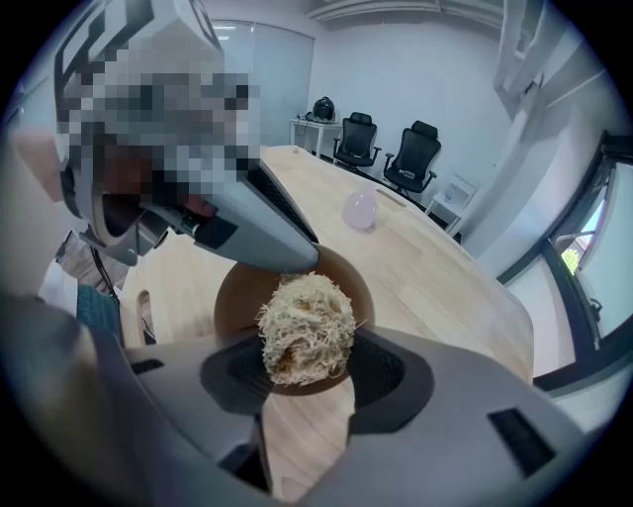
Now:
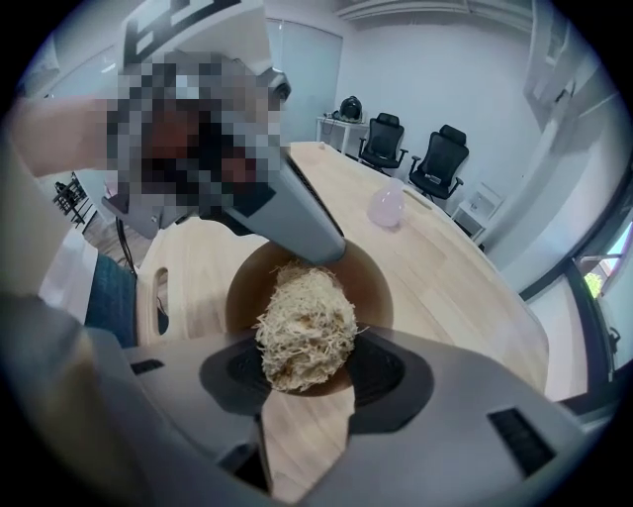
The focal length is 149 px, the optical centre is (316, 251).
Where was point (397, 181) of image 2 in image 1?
[370, 182]
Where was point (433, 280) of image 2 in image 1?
[410, 277]
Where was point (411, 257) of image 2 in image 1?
[388, 257]
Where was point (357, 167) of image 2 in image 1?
[331, 170]
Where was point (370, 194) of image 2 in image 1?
[344, 197]
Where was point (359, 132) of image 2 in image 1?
[333, 132]
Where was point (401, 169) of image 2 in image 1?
[375, 167]
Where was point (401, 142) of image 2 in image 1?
[374, 140]
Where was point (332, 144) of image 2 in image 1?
[307, 145]
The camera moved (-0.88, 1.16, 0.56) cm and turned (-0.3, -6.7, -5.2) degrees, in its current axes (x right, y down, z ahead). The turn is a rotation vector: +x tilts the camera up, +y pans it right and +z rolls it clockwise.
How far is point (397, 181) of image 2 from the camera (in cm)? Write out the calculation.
In image 1: (370, 182)
Lens distortion: too large to triangulate
Estimated depth: about 26.3 cm
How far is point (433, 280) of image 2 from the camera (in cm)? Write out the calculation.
In image 1: (410, 277)
Lens distortion: too large to triangulate
Estimated depth: about 22.5 cm
